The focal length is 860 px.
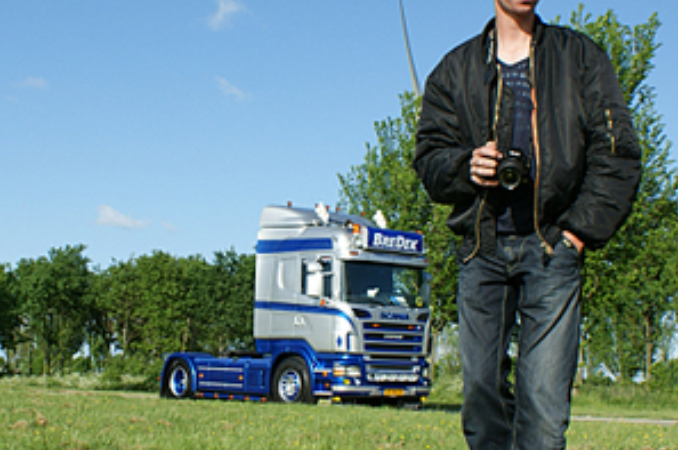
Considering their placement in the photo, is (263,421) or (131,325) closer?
(263,421)

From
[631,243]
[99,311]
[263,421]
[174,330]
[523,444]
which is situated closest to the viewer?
[523,444]

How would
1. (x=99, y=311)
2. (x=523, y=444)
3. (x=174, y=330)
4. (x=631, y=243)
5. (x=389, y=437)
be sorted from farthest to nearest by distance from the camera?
(x=99, y=311)
(x=174, y=330)
(x=631, y=243)
(x=389, y=437)
(x=523, y=444)

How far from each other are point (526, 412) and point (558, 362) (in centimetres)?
22

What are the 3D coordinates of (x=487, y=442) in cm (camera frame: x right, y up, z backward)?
(57, -84, -337)

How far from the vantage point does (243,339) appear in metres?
70.0

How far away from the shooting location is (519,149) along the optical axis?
329cm

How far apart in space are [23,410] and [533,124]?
281 inches

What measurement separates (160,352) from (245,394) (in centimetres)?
3822

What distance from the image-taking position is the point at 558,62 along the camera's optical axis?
3406 millimetres

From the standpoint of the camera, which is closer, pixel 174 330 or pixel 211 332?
pixel 174 330

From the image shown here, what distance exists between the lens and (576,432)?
28.4ft

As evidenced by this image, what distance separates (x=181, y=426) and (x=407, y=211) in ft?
69.3

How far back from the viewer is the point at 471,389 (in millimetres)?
3380

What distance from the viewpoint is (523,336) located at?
3.37 m

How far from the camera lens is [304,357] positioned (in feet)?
55.9

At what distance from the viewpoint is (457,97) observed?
11.7 ft

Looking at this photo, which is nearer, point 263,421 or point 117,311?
point 263,421

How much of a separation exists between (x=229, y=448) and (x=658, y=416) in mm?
17727

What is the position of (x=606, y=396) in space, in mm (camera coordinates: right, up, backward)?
(8985, -5841, -30077)

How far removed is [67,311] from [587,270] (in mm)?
49572

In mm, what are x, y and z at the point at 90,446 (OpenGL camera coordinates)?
(-1605, -1431, -5391)

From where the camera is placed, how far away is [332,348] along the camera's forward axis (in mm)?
16598
